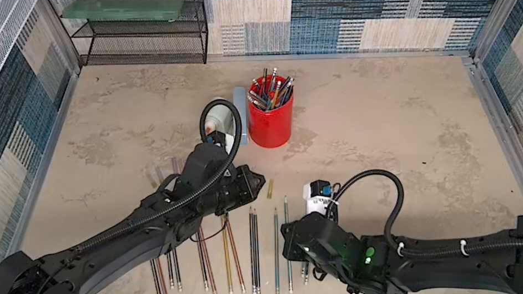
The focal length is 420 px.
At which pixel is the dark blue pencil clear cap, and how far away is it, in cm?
(250, 209), 94.2 cm
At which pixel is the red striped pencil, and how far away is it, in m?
(164, 289), 0.831 m
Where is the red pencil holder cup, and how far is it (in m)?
(270, 96), 0.964 m
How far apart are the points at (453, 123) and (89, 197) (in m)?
0.904
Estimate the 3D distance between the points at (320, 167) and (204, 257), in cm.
33.3
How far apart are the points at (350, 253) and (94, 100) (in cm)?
80.4
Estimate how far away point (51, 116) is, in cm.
114.4
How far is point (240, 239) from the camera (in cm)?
89.1
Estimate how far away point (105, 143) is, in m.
1.055
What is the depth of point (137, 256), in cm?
54.6
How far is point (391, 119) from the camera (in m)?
1.092
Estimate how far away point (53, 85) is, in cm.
115.3
